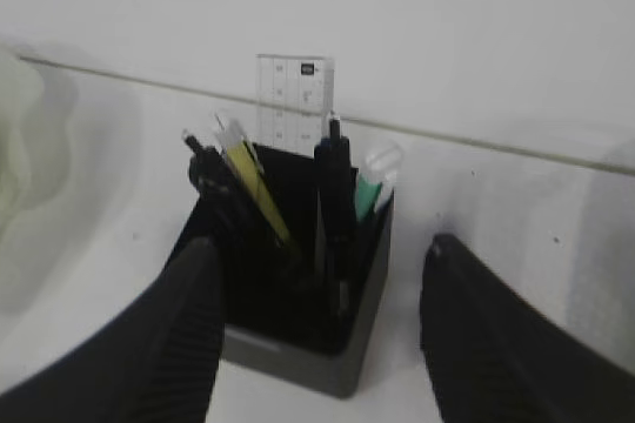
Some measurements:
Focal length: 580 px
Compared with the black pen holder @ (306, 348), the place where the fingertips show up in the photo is higher.
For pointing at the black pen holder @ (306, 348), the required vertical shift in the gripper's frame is down.
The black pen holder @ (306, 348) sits 9.5cm from the gripper's fingertips.
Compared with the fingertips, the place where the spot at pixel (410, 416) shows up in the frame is lower.
